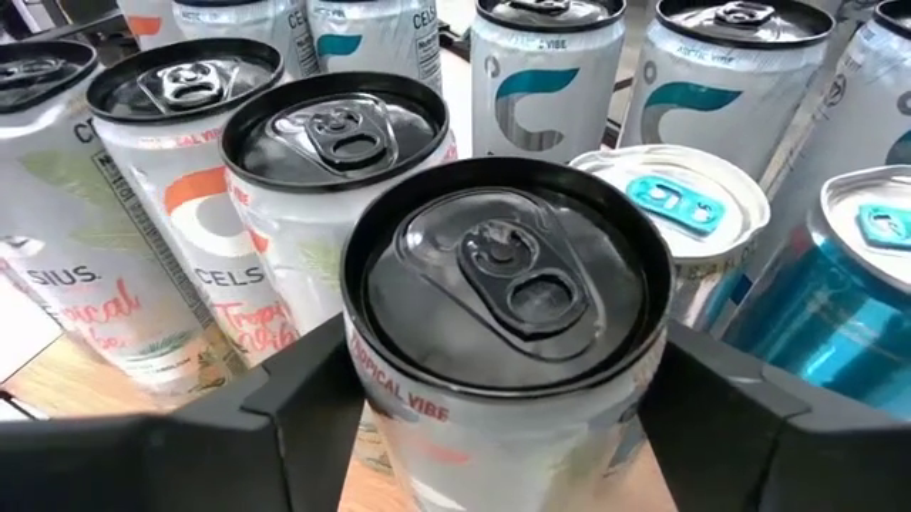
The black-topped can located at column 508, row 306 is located 36 mm from the end effector's fingertips.
